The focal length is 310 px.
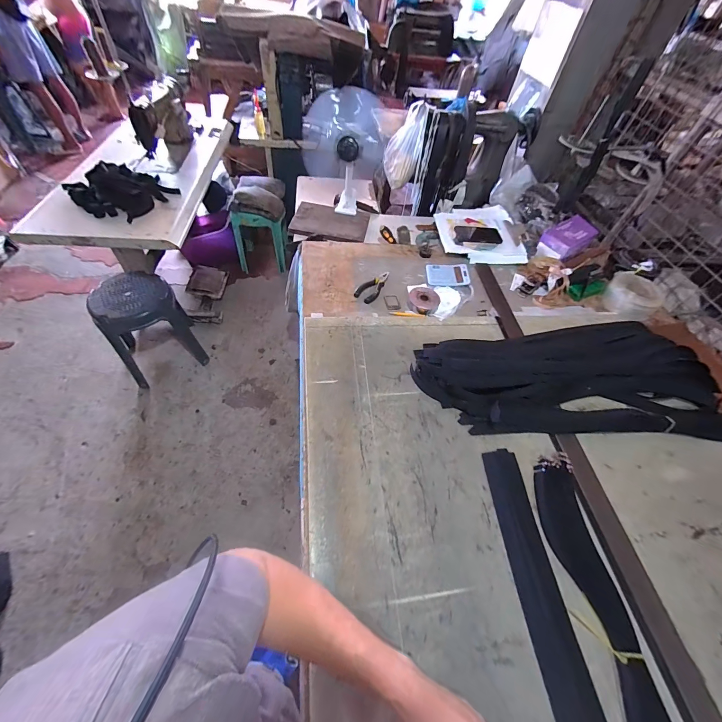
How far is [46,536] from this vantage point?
1210mm

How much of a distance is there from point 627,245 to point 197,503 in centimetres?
209.9

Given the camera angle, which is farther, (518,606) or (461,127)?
(461,127)

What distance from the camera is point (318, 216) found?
1205 millimetres

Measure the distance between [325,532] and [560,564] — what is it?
0.44 metres

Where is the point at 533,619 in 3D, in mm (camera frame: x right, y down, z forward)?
(291, 436, 529)

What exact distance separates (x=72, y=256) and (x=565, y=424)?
288.2 centimetres

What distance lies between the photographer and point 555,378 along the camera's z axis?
2.623ft

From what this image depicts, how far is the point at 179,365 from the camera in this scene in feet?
5.51

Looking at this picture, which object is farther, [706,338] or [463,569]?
[706,338]

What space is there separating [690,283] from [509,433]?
995mm

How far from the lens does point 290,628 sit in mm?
350

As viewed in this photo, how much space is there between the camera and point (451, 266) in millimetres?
1056

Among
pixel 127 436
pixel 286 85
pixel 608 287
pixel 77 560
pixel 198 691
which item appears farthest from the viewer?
pixel 286 85

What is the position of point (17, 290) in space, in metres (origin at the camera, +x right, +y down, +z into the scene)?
(-2.084, -0.427, 1.901)

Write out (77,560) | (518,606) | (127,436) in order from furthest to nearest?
(127,436)
(77,560)
(518,606)

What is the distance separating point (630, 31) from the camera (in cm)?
115.6

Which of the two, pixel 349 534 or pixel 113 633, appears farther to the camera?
pixel 349 534

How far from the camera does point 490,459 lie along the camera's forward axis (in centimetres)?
68.2

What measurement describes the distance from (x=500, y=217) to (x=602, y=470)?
3.130ft

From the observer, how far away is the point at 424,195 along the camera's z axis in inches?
55.76

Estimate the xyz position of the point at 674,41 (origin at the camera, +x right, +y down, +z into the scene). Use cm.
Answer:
(127.0, -129.5, 127.1)

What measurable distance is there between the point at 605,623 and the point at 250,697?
60.7cm
